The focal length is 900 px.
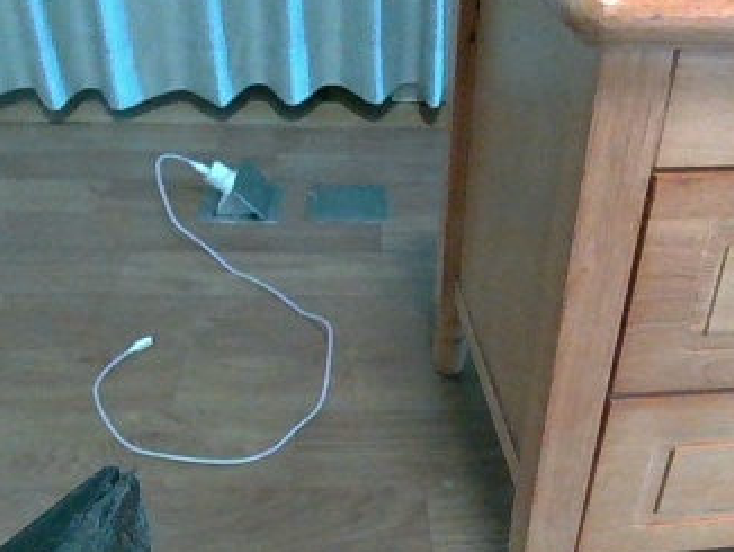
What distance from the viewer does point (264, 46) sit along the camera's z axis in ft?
5.401

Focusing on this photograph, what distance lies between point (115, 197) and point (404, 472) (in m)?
0.748

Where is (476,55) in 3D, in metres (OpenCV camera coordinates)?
(0.094, -0.188, 0.777)

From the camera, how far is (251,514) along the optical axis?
0.827m

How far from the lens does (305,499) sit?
33.19 inches

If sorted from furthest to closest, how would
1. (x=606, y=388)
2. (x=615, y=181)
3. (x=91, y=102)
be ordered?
(x=91, y=102)
(x=606, y=388)
(x=615, y=181)

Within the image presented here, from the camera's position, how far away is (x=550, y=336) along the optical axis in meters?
0.523

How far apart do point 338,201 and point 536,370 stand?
87.0cm

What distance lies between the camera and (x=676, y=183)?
1.525ft

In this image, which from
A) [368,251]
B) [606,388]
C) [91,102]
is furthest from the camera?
[91,102]

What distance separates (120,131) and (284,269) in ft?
1.923

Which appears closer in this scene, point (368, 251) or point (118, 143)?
point (368, 251)

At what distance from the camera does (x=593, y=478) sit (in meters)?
0.573

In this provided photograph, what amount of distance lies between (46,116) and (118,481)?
1729 mm

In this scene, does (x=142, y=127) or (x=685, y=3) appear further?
(x=142, y=127)

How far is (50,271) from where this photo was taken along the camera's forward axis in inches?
47.57

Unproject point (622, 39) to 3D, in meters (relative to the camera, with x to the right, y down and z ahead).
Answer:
(0.117, -0.107, 0.409)

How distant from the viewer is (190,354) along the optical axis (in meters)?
1.044

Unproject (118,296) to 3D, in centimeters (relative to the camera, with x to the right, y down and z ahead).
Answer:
(-31.4, 2.7, 115.7)

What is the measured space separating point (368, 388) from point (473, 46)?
0.390 metres

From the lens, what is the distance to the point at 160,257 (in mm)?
1244

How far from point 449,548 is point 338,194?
0.737m
